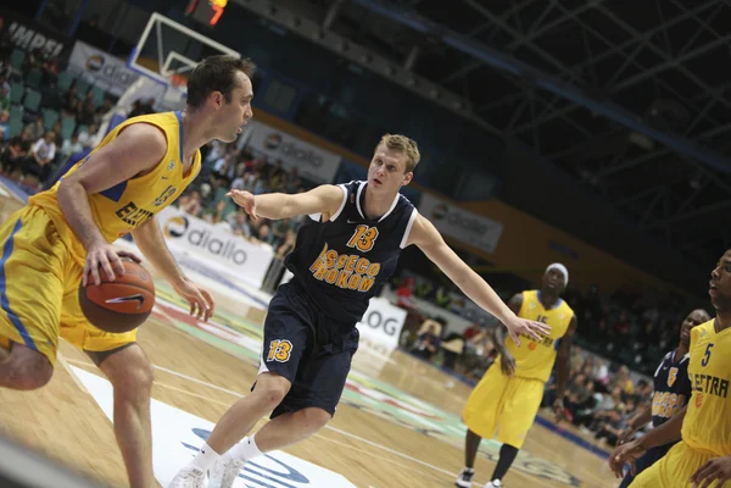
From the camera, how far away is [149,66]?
893 inches

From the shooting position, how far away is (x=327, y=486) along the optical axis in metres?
5.51

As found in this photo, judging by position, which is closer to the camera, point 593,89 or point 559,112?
point 593,89

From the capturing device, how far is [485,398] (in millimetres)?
7629

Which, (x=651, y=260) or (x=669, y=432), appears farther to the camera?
(x=651, y=260)

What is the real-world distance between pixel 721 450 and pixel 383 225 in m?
2.00

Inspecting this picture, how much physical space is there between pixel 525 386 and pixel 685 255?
2244 centimetres

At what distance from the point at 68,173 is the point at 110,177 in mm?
180

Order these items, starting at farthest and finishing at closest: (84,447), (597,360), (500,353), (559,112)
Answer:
(559,112) → (597,360) → (500,353) → (84,447)

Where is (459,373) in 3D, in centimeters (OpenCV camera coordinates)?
(205, 282, 1894)

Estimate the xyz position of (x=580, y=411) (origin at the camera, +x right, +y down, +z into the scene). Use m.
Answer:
(4.10, 3.19, 16.62)

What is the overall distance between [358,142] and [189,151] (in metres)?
23.8

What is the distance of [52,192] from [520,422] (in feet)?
16.7

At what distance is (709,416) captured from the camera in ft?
13.6

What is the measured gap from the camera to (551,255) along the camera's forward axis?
96.9 feet

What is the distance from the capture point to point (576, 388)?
56.4 ft

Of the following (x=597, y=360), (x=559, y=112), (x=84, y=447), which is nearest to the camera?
(x=84, y=447)

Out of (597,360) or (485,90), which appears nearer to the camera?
(597,360)

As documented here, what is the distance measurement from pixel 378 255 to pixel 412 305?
16.5 meters

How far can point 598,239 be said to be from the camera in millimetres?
28594

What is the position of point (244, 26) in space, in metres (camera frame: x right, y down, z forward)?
(-3.57, -6.40, 25.69)

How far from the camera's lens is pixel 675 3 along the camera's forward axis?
18.5 m

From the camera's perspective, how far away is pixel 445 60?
2692 cm
